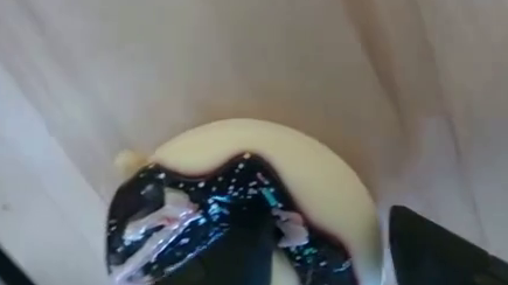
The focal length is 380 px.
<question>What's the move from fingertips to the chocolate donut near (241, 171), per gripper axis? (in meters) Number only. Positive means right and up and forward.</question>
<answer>-0.026, +0.021, -0.010</answer>
